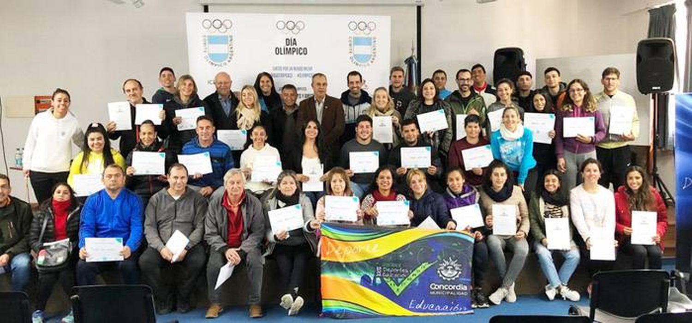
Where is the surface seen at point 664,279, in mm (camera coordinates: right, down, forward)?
(1826, 677, 2975)

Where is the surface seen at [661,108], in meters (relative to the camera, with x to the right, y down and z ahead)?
(3.75, -0.63, 6.18)

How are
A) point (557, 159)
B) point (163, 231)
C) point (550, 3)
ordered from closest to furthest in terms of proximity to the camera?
1. point (163, 231)
2. point (557, 159)
3. point (550, 3)

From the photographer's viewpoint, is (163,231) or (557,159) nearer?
(163,231)

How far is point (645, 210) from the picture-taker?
4.48m

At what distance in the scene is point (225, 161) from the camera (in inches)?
188

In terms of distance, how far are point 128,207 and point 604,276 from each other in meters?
3.49

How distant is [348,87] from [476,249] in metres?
2.58

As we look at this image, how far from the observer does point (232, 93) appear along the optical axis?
5414 mm

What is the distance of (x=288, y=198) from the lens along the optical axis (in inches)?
170

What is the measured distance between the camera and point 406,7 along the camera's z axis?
713cm

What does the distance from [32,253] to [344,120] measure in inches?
119

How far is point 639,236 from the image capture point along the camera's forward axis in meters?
4.40

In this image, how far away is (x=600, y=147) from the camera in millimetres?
5156

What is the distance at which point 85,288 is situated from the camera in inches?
109

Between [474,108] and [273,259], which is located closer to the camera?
[273,259]

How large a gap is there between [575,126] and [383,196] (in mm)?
2030

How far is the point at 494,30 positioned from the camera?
24.3ft

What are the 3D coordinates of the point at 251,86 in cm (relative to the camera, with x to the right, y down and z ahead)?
(-94, -75, 518)

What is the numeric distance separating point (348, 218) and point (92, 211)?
205 cm

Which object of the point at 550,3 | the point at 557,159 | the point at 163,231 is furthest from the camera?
the point at 550,3

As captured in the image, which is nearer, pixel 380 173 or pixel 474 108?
pixel 380 173

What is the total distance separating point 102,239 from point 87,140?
1.00 m
